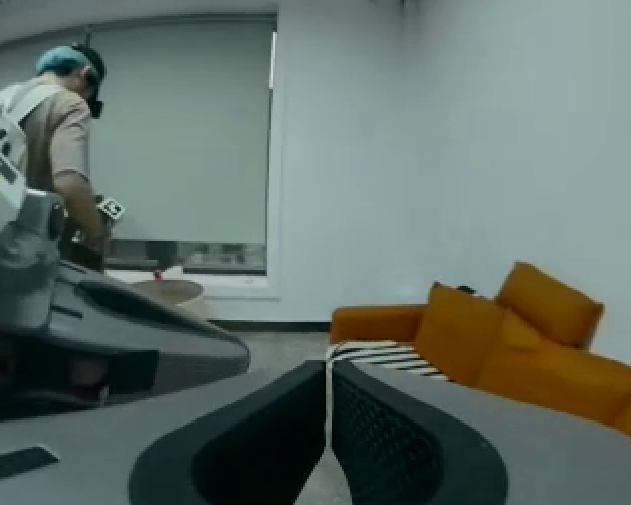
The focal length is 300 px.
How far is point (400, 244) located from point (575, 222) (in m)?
1.396

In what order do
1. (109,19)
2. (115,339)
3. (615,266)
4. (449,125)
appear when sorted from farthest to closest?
(109,19) > (449,125) > (615,266) > (115,339)

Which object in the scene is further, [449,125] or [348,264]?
[348,264]

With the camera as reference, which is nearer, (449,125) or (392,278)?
(449,125)

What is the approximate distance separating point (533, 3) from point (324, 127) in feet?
4.958

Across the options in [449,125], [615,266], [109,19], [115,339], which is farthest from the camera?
[109,19]

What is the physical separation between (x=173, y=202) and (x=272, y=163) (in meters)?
0.851

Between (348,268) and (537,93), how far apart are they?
169.8cm

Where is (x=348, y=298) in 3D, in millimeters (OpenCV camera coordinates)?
(255, 363, 2354)

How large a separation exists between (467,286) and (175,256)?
2107 mm

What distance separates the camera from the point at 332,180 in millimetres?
2138

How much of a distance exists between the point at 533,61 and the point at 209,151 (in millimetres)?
2122

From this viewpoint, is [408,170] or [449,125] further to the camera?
[408,170]

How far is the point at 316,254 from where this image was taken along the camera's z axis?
89.01 inches

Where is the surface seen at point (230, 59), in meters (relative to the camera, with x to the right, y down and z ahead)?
(-0.685, -1.460, 2.013)

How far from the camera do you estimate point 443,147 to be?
1.559m

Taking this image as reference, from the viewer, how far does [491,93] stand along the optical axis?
43.97 inches

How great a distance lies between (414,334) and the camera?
1.436m

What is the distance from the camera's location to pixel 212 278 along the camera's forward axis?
2.371 metres

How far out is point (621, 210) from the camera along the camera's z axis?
597 mm

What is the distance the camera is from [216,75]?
6.680ft

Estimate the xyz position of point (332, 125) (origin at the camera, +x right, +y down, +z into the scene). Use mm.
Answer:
(116, -910, 2051)

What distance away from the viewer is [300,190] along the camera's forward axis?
2149 mm
